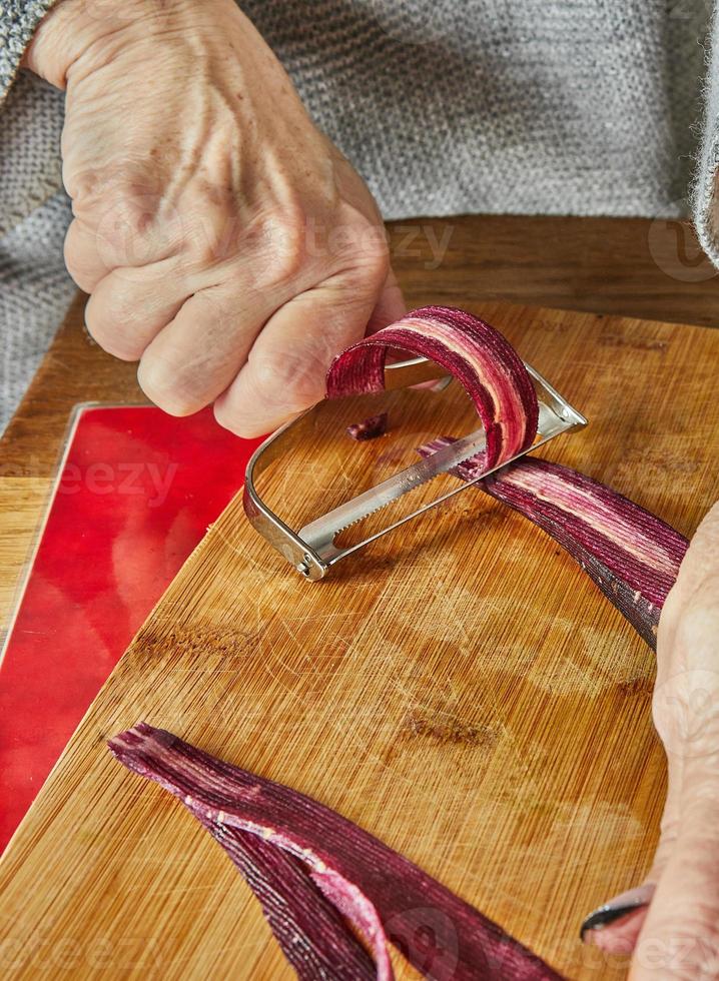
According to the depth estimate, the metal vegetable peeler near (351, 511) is 343 millimetres from the camera.
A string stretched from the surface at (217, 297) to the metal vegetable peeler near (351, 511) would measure 58 millimetres.
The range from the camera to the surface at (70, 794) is 302 millimetres.
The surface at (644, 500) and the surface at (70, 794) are 134 millimetres apart.
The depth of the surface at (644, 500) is 345 millimetres.
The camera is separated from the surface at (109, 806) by 300 millimetres.
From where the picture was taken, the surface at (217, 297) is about 359 millimetres away.
